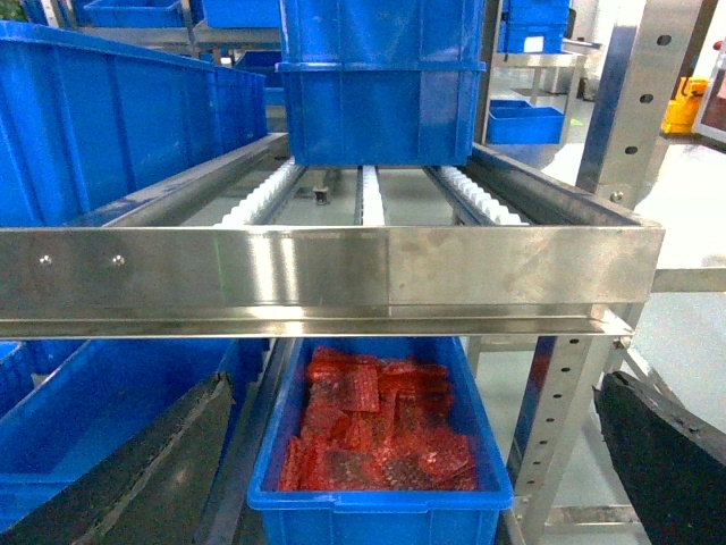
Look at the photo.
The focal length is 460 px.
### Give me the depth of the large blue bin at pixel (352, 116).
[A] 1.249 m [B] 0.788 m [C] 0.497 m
B

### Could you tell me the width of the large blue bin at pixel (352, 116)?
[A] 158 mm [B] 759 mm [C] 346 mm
A

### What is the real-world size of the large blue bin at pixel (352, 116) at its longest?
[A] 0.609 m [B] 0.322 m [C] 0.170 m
B

